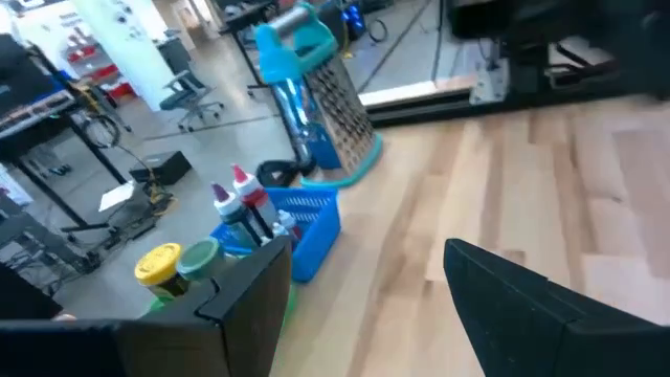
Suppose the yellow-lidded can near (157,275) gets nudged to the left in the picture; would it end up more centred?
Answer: no
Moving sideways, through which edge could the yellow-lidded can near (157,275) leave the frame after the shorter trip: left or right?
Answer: left
